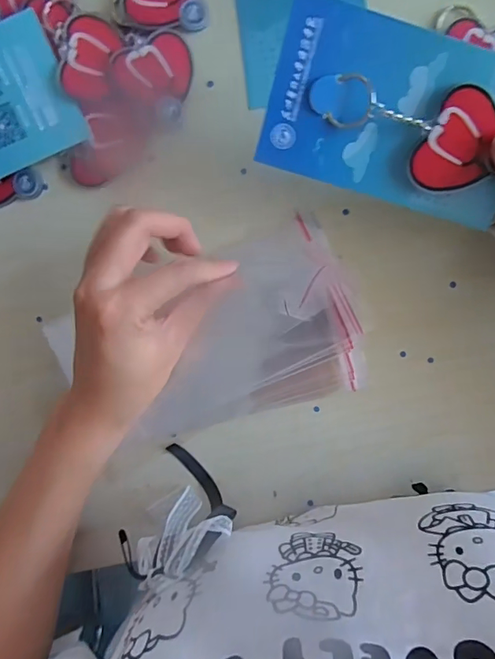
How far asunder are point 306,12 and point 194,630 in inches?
11.36

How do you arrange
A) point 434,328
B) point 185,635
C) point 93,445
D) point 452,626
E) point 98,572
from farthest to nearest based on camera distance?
point 98,572
point 434,328
point 93,445
point 185,635
point 452,626

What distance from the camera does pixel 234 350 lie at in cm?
32.2

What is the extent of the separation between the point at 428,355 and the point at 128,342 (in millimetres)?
193

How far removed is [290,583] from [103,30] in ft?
1.084

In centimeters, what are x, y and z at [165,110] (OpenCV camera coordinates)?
(-5.2, -14.0, 29.2)

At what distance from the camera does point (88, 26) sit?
0.929 feet

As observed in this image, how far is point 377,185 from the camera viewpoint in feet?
0.796

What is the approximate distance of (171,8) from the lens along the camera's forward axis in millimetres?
286

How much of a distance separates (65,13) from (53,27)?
12mm

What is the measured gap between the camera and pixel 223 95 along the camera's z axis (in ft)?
0.963

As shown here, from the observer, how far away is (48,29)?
0.280m

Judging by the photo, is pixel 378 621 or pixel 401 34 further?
pixel 401 34

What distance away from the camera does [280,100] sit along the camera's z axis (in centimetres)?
23.0

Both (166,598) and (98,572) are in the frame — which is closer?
(166,598)

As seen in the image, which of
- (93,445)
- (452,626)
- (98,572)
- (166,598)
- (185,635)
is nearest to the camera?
(452,626)

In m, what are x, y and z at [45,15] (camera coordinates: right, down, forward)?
(-0.121, -0.189, 0.281)

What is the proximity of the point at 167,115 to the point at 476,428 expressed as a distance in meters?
0.291

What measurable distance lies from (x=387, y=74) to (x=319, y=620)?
10.04 inches

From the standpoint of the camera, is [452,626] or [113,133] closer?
[452,626]

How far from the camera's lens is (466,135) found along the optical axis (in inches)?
8.85

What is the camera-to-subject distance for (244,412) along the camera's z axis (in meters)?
0.322

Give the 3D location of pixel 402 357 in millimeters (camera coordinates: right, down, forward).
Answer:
(104, 19, 298)
